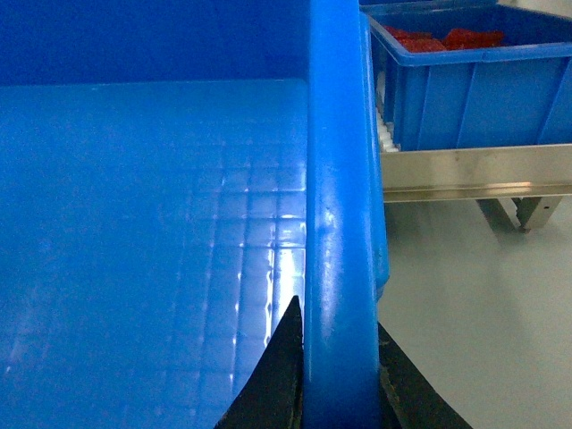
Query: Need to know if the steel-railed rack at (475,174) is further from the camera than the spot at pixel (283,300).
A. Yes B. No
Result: A
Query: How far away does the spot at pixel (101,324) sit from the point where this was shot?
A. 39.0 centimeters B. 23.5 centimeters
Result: B
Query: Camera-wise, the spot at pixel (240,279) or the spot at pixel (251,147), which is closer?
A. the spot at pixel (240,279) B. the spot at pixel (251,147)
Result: A
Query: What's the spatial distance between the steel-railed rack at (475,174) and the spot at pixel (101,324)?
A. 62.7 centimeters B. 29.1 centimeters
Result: A
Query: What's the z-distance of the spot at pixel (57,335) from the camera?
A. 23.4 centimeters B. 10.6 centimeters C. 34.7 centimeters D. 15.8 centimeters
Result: A
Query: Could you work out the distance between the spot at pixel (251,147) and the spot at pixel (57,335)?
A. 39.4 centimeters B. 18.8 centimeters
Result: B
